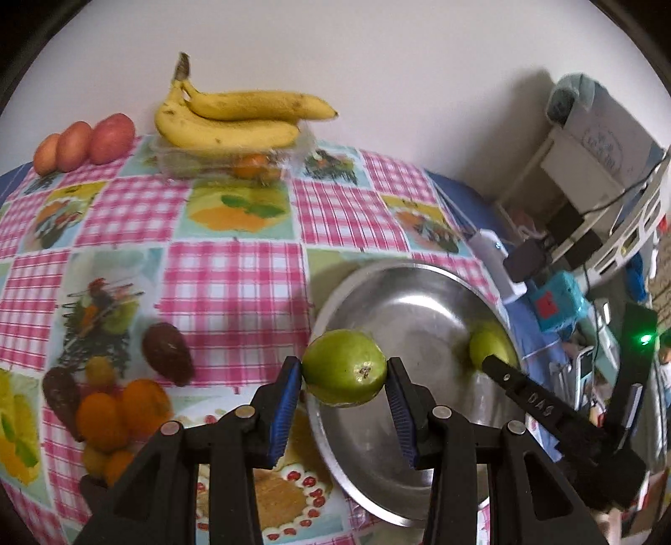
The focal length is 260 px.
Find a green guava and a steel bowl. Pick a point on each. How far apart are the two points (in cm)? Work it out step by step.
Green guava: pixel (344, 367), depth ≈ 10.2 cm
Steel bowl: pixel (336, 294), depth ≈ 19.0 cm
Gap in the image plane ≈ 3.0 cm
Depth gap = 19.0 - 10.2 = 8.8 cm
Total distance = sqrt(gap in the image plane^2 + depth gap^2) = sqrt(3.0^2 + 8.8^2) = 9.3 cm
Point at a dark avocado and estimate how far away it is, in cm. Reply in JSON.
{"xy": [168, 352], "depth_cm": 13.2}
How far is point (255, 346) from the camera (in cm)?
18.3
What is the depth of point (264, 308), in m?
0.20
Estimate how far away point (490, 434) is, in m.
0.06
